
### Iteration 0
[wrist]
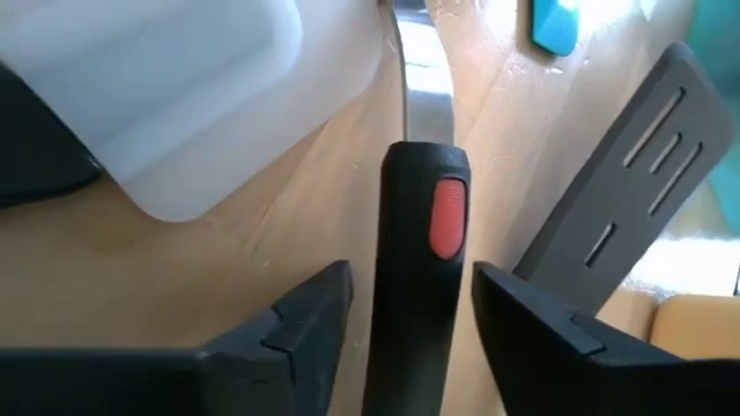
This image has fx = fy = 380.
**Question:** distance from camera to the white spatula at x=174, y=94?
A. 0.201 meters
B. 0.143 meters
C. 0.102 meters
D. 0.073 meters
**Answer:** D. 0.073 meters


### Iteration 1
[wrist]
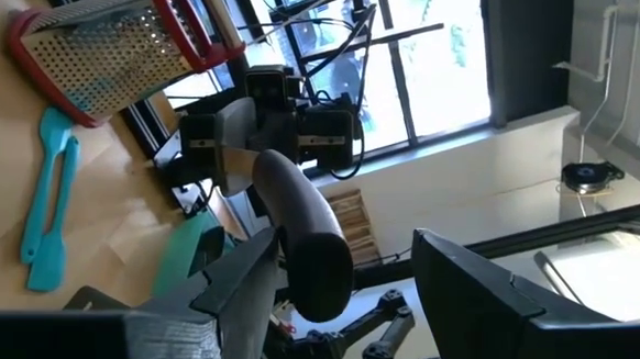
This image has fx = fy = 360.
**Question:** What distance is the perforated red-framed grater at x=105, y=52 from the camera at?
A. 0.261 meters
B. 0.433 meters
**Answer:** B. 0.433 meters

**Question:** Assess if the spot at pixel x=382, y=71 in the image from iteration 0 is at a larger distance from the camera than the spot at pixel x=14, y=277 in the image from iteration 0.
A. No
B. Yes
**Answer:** B. Yes

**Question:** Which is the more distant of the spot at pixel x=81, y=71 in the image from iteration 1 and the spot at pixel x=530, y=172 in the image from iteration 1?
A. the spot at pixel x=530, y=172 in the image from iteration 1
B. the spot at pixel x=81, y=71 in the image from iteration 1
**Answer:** A. the spot at pixel x=530, y=172 in the image from iteration 1

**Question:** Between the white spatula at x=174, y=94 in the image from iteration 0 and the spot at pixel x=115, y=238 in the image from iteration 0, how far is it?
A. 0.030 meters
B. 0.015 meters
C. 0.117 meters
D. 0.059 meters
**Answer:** A. 0.030 meters

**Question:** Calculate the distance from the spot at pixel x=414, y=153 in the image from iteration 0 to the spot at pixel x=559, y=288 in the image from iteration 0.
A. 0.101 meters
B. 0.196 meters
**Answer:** A. 0.101 meters

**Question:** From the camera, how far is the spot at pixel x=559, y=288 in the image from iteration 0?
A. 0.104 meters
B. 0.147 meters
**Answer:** B. 0.147 meters

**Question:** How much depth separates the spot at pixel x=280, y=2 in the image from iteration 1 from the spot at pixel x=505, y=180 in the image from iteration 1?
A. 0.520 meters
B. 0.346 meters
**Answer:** A. 0.520 meters

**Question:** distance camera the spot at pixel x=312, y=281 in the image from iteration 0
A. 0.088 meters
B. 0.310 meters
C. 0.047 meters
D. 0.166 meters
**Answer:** A. 0.088 meters

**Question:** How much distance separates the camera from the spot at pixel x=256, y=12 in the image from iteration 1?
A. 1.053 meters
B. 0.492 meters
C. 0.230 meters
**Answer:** A. 1.053 meters

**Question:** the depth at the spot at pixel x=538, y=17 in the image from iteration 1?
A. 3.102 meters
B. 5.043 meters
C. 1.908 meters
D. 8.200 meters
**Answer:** A. 3.102 meters

